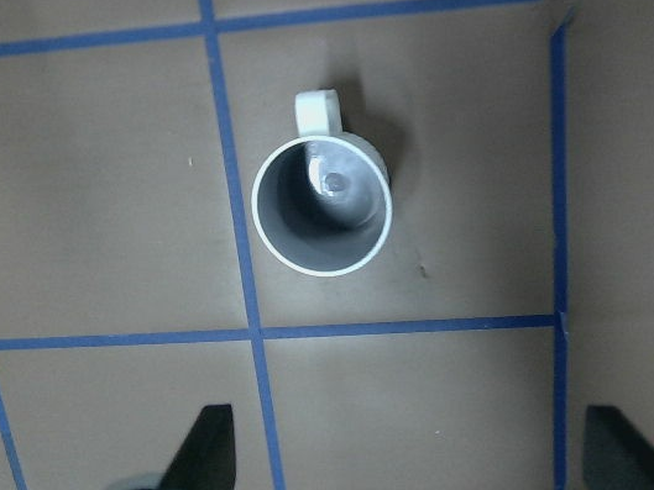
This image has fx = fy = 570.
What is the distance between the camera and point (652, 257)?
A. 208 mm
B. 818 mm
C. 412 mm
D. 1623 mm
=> C.
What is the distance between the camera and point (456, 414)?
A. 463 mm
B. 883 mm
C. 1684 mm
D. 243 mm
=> A.
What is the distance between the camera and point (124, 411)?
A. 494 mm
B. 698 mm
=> A.
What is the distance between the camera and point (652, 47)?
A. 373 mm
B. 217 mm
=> A.
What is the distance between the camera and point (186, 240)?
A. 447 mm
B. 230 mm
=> A.
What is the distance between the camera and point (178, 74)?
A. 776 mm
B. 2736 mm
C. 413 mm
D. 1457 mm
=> C.
